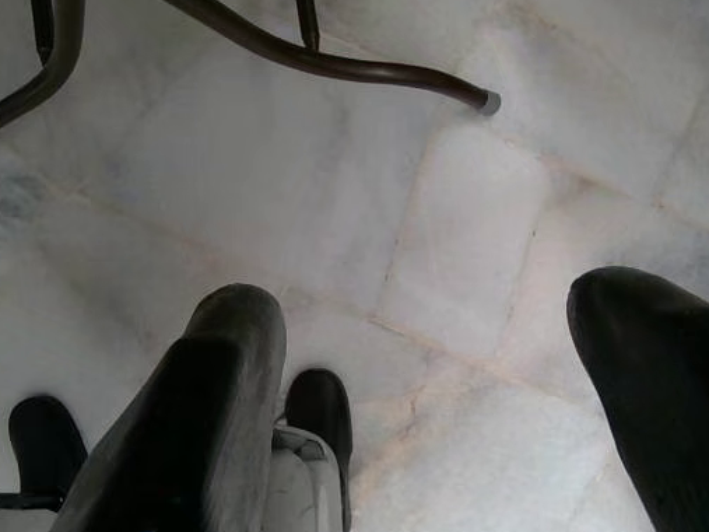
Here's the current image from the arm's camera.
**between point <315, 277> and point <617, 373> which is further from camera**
point <315, 277>

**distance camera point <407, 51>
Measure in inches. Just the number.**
25.9

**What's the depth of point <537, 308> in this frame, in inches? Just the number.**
24.8

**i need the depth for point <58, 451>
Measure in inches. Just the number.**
23.0

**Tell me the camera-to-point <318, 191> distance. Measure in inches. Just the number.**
25.4

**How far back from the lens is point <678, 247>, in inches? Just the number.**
25.0

